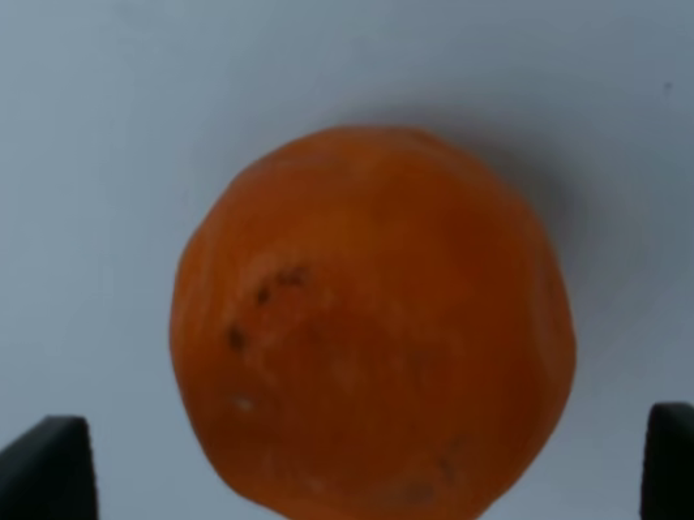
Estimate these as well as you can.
**Question:** Need to know if the spot at pixel (180,489) is further from the camera than the spot at pixel (386,452).
(a) Yes
(b) No
**Answer:** (a) Yes

**Question:** What's the distance from my viewpoint to the spot at pixel (641,385)?
(a) 4.2 inches
(b) 7.3 inches
**Answer:** (b) 7.3 inches

**Question:** Tell me how far into the scene the spot at pixel (298,111) sits, measured from the camera.
(a) 14.6 inches
(b) 6.8 inches
(c) 31.5 inches
**Answer:** (b) 6.8 inches

**Question:** What's the camera's distance to the spot at pixel (129,233)?
(a) 4.0 inches
(b) 7.3 inches
**Answer:** (b) 7.3 inches

**Question:** Seen from the camera, which is farther off, the spot at pixel (251,47) or the spot at pixel (38,344)?
(a) the spot at pixel (251,47)
(b) the spot at pixel (38,344)
**Answer:** (b) the spot at pixel (38,344)

